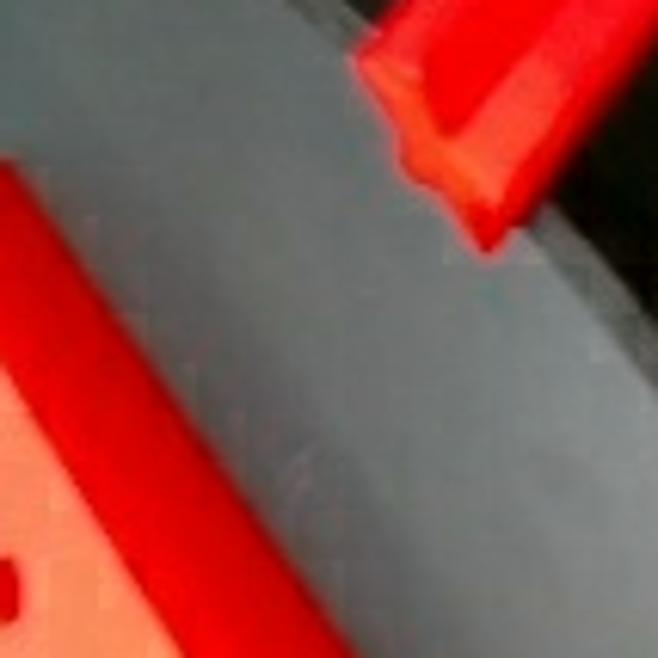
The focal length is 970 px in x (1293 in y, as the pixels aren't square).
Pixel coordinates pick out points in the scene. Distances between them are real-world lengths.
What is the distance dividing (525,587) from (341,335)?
2.86 inches

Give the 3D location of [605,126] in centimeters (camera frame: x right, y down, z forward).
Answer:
(6.3, -3.4, 21.2)

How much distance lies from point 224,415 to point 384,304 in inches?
2.56

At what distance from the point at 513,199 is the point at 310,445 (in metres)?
0.14

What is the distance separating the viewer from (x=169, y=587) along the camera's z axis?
258 millimetres

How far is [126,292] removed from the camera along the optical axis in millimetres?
326

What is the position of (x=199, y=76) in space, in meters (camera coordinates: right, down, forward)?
(-0.040, -0.059, 0.303)

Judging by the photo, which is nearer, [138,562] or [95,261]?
[138,562]

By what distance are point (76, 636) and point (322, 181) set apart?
11.2 cm

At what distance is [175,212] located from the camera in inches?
12.25

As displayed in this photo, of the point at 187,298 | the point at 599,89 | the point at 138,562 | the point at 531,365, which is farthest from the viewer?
the point at 187,298

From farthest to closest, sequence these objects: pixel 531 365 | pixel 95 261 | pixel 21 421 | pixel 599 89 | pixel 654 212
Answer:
pixel 95 261, pixel 21 421, pixel 531 365, pixel 654 212, pixel 599 89

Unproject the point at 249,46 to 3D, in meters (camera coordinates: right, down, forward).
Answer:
(-0.024, -0.064, 0.289)

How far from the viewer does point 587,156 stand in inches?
8.29

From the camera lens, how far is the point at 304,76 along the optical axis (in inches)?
10.89

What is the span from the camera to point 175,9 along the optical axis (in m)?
0.31

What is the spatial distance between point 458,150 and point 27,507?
0.571ft

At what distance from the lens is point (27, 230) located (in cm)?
33.9

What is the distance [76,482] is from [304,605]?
0.220ft

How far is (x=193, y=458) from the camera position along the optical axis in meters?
0.30

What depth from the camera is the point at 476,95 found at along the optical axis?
0.509 feet

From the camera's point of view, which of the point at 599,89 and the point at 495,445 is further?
the point at 495,445
